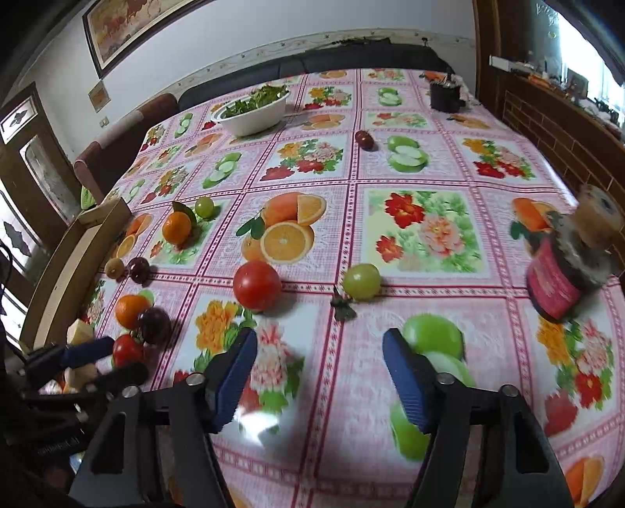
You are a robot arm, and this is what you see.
Quick check: width of the larger green grape at (361, 281) in centimeters? Reply in plain English.
Answer: Measured across, the larger green grape at (361, 281) comes to 2.4 centimetres.
Range to the larger green grape at (361, 281) in centimeters? Reply in plain English.
Answer: The camera sees the larger green grape at (361, 281) at a depth of 14.2 centimetres.
